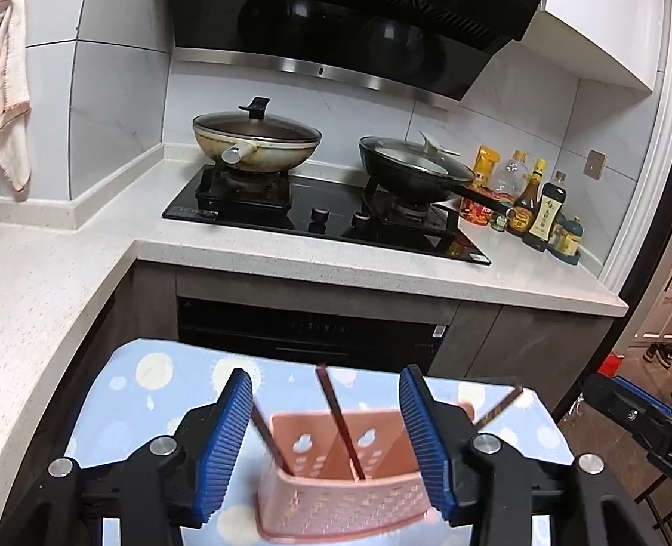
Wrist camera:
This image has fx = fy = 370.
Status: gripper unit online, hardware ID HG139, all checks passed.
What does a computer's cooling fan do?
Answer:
It moves air over the hot parts inside to keep them from overheating.
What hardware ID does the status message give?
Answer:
HG139
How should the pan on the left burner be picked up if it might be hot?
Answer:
By its handle, keeping it level.
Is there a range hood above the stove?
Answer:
Yes, a black range hood is mounted above the stove.
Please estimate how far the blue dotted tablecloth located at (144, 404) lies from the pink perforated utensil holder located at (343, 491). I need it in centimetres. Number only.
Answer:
27.2
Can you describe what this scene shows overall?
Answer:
This is a kitchen with a pale counter, a black stove holding two lidded pans, and a group of bottles in the corner. In front of it is a surface with a blue dotted covering, where a pink holder with sticks in it sits near the gripper's fingers.
